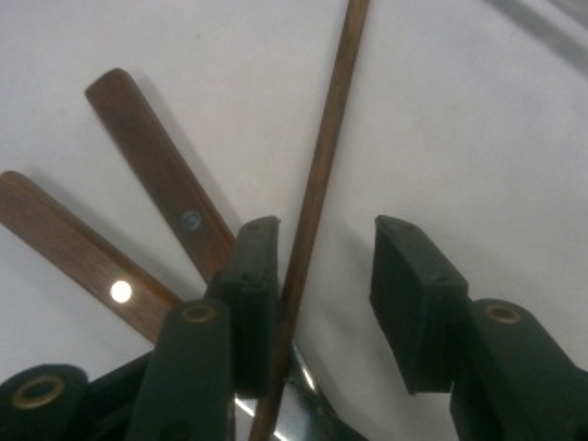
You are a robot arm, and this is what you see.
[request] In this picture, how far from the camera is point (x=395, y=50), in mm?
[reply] Approximately 134 mm.
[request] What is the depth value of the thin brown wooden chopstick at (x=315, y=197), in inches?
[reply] Approximately 5.0 in.
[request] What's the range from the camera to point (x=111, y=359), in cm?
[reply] Approximately 12.4 cm.
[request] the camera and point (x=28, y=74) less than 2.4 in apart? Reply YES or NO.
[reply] NO.
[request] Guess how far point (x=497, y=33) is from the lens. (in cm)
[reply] Approximately 13.1 cm.
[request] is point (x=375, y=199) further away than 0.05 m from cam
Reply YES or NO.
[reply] YES.
